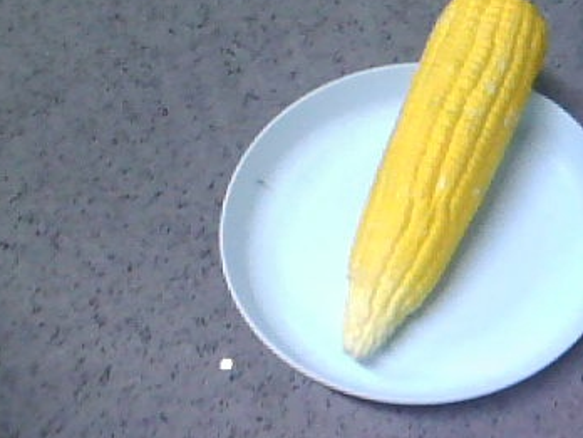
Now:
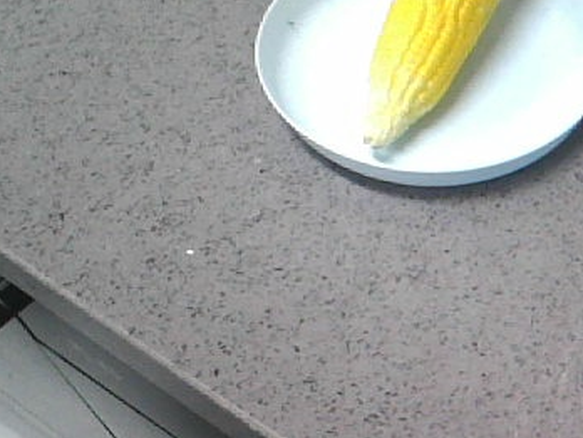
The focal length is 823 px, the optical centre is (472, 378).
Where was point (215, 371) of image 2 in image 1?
out of view
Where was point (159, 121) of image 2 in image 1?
[115, 312]
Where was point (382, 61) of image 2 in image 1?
[364, 259]
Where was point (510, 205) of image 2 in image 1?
[508, 420]
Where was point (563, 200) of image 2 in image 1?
[568, 412]
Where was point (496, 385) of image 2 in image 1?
out of view
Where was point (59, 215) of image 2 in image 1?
out of view
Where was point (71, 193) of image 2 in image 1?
[20, 410]
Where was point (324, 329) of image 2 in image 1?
out of view
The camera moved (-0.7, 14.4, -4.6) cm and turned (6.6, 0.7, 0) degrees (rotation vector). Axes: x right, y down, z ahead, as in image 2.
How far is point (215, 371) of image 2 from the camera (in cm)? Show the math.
Match in image 1: out of view, so can't triangulate
Depth by eye ≈ 35.5 cm
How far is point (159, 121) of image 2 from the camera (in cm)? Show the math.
Match in image 1: (115, 312)
Lens distortion: small
Without the rotation = (115, 312) rotated by (-6.6, -0.7, 0) degrees = (104, 407)
Shift in y = 407 − 121 = 286 px
Pixels from centre = 407 − 378 = 29 px
Depth = (focal length × move down − pixels from centre × move ahead) / shift = (823 × 14.4 − 29 × (-4.6)) / 286 = (11851.2 − (-133.4)) / 286 = 11984.6 / 286 = 41.9 cm
